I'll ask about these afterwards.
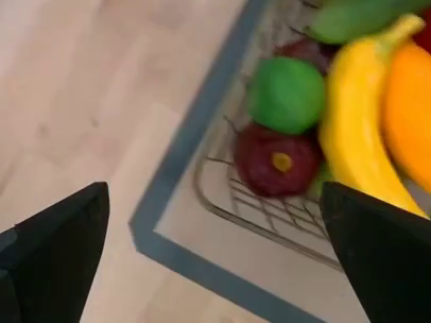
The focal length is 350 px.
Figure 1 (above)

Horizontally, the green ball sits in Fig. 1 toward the right.
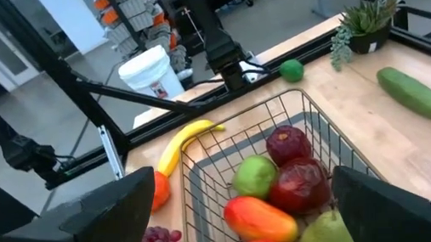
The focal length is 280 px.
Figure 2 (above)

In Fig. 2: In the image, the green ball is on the right.
